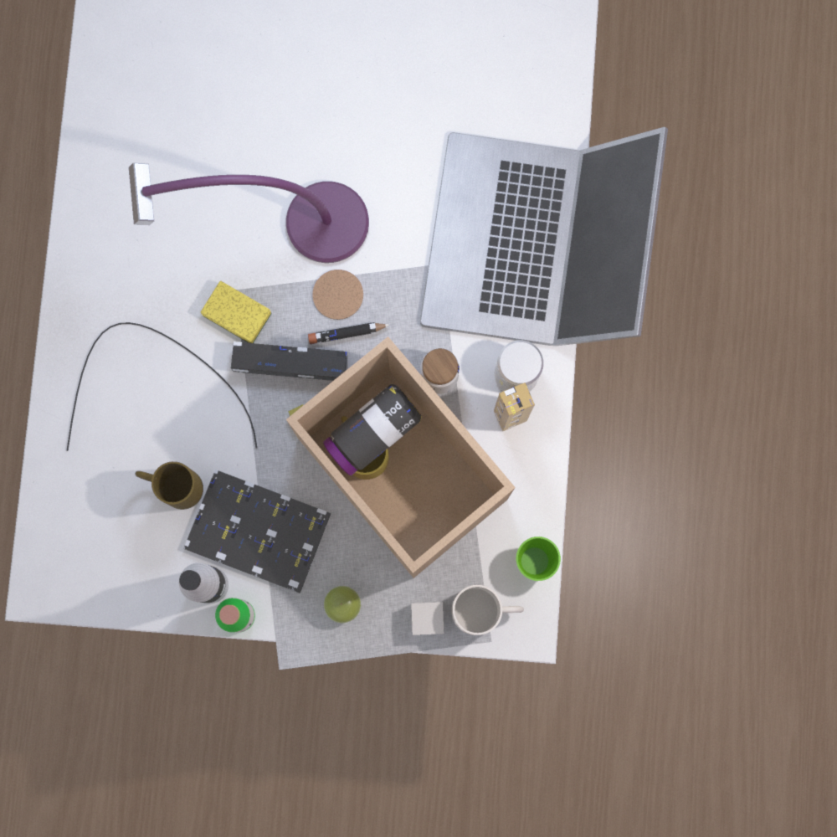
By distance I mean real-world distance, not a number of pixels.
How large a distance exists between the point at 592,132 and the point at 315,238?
94.9 centimetres

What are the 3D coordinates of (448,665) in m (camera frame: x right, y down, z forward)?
(0.060, 0.503, 3.141)

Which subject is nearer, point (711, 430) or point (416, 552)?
point (416, 552)

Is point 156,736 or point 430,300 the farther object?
point 156,736

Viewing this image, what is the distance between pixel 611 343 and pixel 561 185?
697mm

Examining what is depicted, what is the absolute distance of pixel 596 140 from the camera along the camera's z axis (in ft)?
10.807

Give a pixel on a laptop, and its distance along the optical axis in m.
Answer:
(544, 238), 2.584 m

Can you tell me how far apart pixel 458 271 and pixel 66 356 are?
2.190 feet

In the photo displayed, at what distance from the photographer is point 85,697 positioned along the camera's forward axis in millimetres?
3133

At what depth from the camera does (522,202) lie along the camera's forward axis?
8.508 feet

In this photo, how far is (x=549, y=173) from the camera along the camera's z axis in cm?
260.0

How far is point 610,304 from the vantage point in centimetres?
245.6

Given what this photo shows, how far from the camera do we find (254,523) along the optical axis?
99.25 inches

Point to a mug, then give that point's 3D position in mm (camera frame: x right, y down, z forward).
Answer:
(175, 485), at (-399, 109, 2537)

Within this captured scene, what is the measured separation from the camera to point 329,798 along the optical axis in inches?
122.21

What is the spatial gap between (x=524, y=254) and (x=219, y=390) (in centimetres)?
55.5

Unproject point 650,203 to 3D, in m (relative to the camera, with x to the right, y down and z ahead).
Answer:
(0.364, -0.337, 2.425)

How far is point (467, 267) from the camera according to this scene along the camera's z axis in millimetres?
2579

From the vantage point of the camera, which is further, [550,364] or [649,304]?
[649,304]
